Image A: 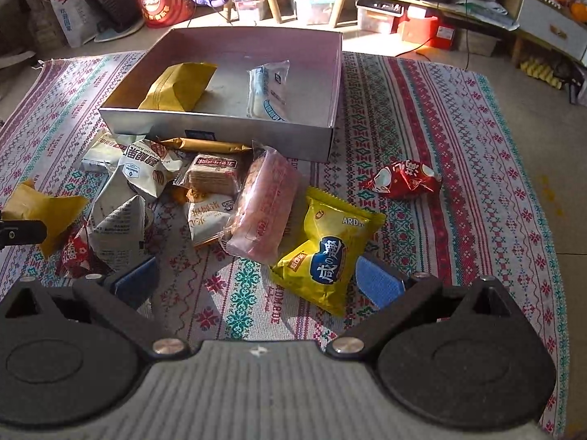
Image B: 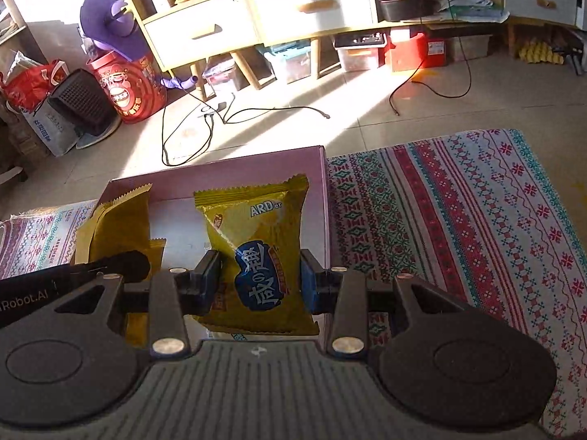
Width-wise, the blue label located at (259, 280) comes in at 18 millimeters.
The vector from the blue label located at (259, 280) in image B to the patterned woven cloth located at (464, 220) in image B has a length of 200 millimeters.
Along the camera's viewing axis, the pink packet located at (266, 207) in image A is 215 millimeters out.
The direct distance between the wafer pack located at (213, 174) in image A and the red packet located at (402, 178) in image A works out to 154 millimeters.
